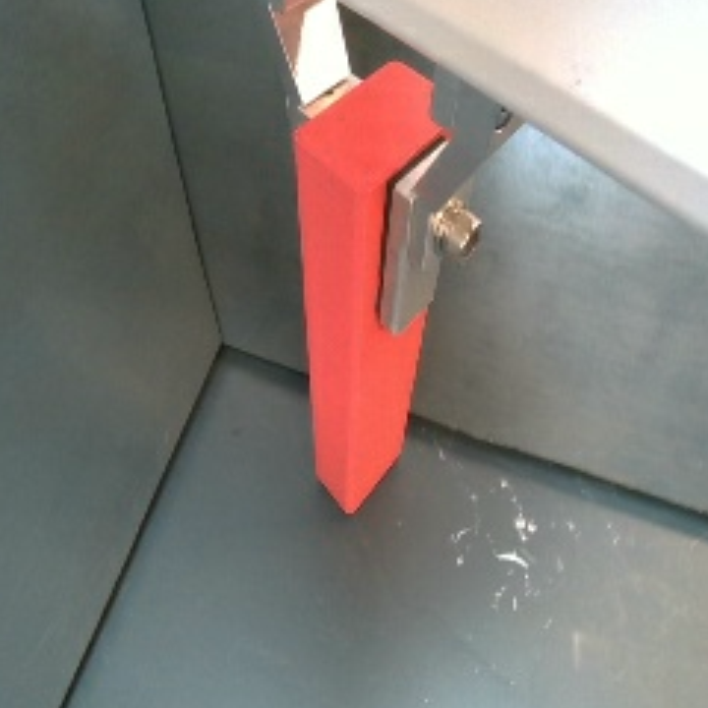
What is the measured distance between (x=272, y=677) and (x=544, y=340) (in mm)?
175

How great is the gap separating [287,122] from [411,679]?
0.217 m

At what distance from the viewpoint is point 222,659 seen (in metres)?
0.201

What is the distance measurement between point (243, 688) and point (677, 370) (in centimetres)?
22.8

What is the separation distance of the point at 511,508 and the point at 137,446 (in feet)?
0.622

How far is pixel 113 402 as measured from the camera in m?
0.218

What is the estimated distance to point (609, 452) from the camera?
0.765ft

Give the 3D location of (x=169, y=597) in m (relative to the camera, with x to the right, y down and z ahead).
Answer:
(-0.087, 0.086, 0.212)

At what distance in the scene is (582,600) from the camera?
0.712 feet

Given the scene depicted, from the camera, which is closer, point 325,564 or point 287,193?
point 325,564

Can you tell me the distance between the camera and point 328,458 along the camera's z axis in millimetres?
211

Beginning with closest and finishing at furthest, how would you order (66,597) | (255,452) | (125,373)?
(66,597)
(125,373)
(255,452)

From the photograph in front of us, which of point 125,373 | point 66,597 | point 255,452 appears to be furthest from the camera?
point 255,452

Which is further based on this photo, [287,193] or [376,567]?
[287,193]

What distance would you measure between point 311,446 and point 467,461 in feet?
0.276

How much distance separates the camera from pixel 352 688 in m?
0.198

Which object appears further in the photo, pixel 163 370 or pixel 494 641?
pixel 163 370

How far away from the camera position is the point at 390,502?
0.778ft

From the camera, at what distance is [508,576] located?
0.727 feet

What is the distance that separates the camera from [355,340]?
157 mm

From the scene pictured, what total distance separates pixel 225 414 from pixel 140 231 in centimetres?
8.7

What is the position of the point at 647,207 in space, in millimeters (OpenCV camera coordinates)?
(138, -52, 221)

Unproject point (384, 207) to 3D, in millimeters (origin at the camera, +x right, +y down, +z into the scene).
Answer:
(9, -31, 134)
